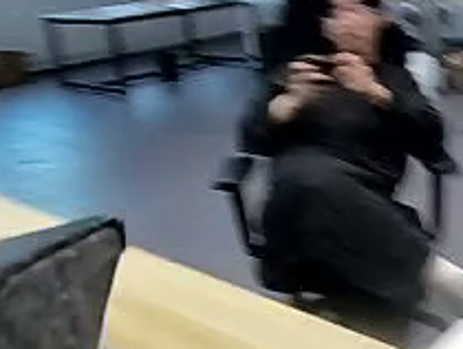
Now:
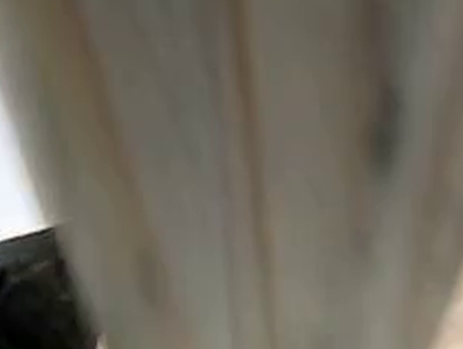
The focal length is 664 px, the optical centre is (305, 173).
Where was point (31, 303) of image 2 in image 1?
out of view
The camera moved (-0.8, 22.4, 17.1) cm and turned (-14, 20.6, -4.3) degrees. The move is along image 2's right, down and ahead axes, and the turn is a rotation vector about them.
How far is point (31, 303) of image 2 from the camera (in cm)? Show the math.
Match in image 1: out of view, so can't triangulate
Estimated depth ~ 7.2 cm
